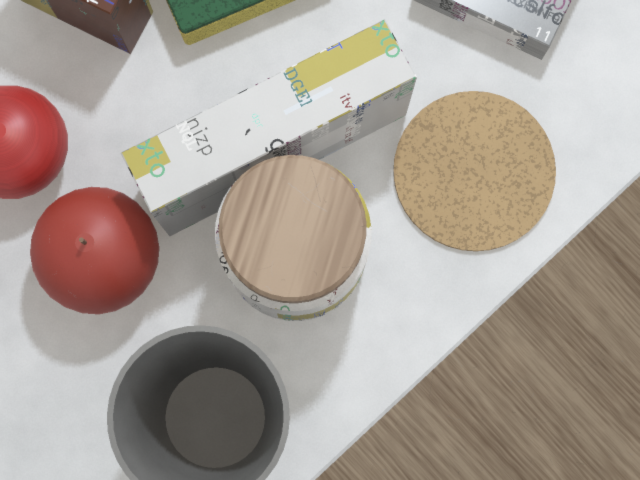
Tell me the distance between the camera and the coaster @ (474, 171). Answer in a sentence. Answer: In this image, the depth of the coaster @ (474, 171) is roughly 757 millimetres.
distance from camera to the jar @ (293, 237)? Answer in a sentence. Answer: The photo places the jar @ (293, 237) at a depth of 660 millimetres.
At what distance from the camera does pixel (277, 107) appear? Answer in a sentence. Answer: The camera is separated from pixel (277, 107) by 677 millimetres.
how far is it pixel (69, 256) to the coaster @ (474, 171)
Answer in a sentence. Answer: The 3D distance between pixel (69, 256) and the coaster @ (474, 171) comes to 238 millimetres.
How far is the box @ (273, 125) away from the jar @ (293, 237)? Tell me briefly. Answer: Straight-line distance, the box @ (273, 125) to the jar @ (293, 237): 61 millimetres.
